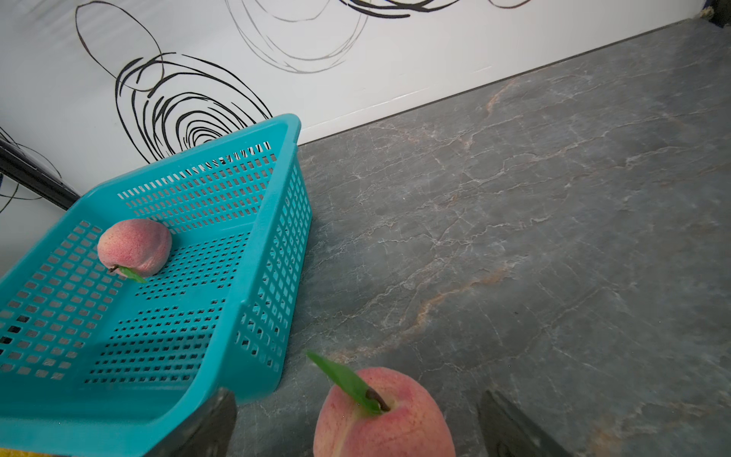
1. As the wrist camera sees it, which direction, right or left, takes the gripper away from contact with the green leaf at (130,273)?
right
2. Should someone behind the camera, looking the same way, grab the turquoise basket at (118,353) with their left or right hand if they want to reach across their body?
right
